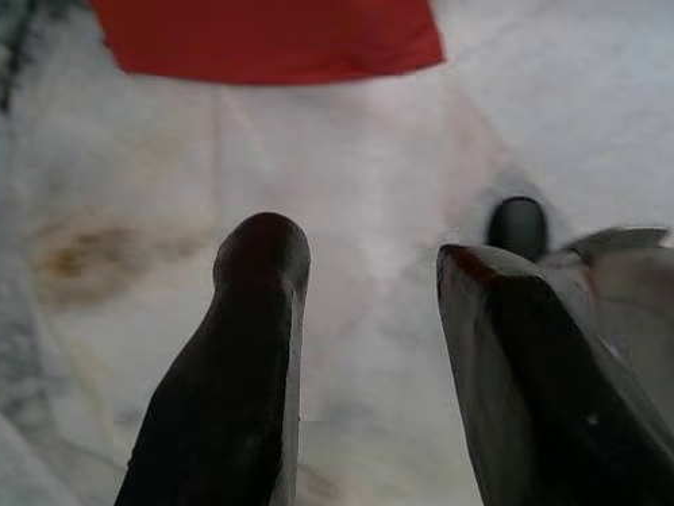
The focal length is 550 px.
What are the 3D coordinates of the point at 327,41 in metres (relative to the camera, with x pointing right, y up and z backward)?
(-0.009, 0.207, -0.528)

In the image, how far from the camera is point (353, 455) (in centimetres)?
67.6

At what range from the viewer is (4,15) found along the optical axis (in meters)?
0.648

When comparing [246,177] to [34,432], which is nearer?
[246,177]

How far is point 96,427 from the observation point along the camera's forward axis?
72.3 centimetres

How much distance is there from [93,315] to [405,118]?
1.484 feet

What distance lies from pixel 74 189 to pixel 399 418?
48.1 centimetres

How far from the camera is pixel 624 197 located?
0.603m

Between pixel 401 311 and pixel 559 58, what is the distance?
0.328m

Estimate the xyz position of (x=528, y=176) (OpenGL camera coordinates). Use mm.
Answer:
(212, 86, -608)

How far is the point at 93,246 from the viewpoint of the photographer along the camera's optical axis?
26.73 inches

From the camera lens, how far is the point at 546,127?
0.599m

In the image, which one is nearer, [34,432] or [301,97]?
[301,97]

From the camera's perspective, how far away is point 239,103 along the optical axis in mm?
630

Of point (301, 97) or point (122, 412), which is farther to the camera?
point (122, 412)

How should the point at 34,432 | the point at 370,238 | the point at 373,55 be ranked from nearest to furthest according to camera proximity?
the point at 373,55 < the point at 370,238 < the point at 34,432

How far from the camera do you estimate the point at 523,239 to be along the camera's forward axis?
1.959 feet

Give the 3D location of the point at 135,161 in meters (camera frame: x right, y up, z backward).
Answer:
(-0.241, 0.110, -0.656)

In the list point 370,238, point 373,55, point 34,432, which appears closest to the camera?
point 373,55

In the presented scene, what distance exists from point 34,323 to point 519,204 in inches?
24.18

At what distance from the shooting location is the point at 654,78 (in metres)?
0.580

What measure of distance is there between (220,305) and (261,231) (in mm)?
23

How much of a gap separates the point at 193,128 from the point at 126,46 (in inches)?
4.76
